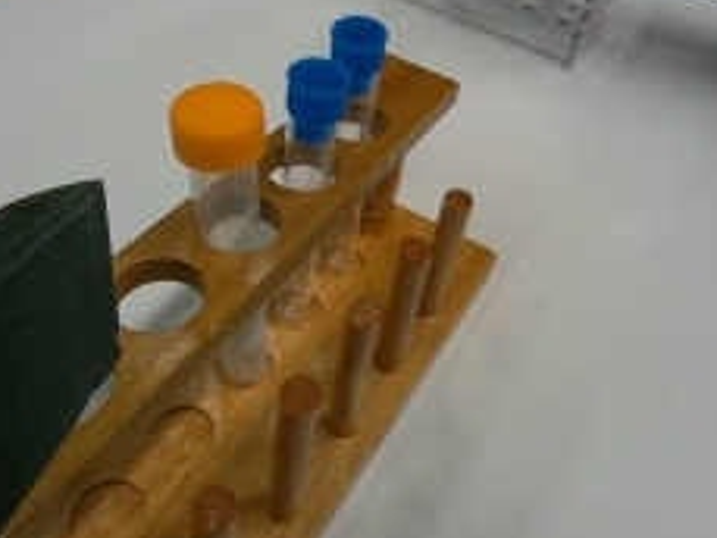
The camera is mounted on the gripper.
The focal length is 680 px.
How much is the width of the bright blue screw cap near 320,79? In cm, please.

1.4cm

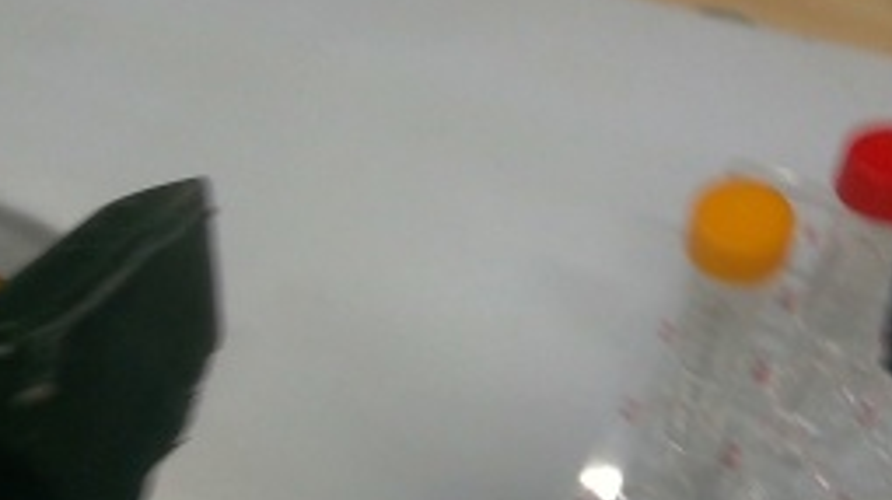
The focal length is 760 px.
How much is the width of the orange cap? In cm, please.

2.0cm

